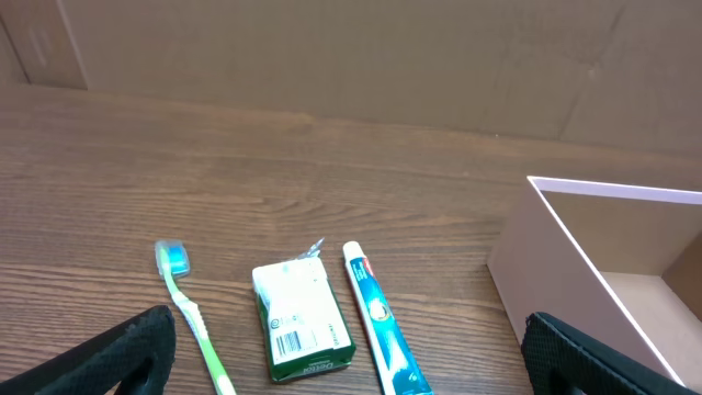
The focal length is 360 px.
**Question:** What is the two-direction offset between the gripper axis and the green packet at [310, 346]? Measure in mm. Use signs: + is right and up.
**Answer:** (-26, -114)

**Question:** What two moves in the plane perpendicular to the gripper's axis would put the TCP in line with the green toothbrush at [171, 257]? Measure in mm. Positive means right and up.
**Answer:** (-153, -105)

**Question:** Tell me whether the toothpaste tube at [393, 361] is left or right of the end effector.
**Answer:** right

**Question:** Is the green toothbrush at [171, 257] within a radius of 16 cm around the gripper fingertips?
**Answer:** No.

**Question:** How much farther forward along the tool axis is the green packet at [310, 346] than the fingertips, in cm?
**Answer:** 9.3

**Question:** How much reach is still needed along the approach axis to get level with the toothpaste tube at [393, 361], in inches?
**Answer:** 3.9

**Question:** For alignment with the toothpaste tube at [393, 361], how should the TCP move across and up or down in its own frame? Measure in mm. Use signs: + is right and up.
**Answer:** (29, -135)

